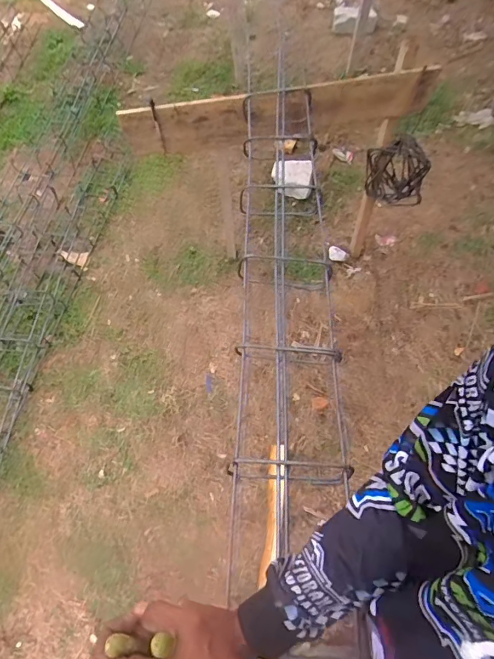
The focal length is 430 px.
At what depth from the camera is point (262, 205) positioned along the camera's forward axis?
6.663 feet

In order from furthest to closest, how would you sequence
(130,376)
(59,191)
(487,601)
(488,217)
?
(59,191)
(488,217)
(130,376)
(487,601)

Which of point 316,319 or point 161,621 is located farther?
point 316,319

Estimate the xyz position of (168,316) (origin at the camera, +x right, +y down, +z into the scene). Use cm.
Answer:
(-33.5, -5.5, 184.5)

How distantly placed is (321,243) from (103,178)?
119.9cm

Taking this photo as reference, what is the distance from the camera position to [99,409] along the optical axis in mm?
1618

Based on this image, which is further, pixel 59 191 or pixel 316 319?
pixel 59 191

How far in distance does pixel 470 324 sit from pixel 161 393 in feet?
4.121

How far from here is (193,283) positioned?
6.297ft

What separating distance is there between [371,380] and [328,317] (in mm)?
301

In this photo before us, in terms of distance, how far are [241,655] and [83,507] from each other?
119.7 cm

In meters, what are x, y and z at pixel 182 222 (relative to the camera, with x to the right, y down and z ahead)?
(-0.319, -0.527, 2.129)

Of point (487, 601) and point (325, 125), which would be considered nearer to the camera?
point (487, 601)

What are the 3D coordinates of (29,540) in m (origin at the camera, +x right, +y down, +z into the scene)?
(-0.689, 0.668, 1.370)

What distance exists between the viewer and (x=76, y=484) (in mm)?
1462

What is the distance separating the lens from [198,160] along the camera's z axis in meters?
2.258

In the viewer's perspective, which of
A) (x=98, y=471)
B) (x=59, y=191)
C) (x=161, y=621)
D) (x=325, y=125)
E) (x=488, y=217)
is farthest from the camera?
(x=59, y=191)

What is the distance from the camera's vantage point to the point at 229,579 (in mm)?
1308

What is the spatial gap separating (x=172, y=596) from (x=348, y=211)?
1721 millimetres

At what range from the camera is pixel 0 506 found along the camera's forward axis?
1414 millimetres

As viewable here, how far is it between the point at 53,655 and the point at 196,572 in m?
0.445

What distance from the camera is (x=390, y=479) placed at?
17.09 inches

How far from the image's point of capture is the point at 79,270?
76.29 inches
